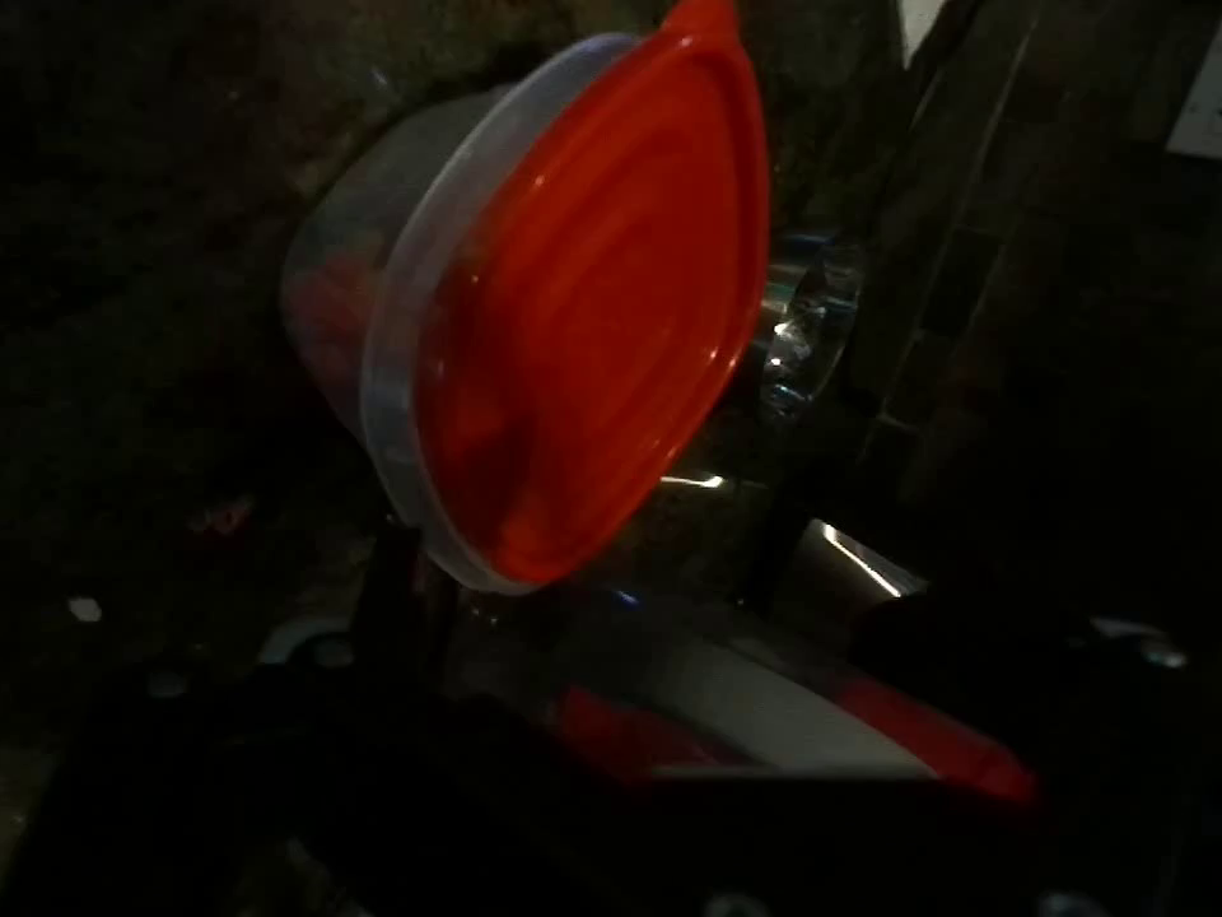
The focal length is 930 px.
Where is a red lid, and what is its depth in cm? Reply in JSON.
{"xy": [598, 291], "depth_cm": 27.1}
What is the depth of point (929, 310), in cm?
89.6
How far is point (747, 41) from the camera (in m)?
0.457
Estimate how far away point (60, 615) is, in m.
0.285
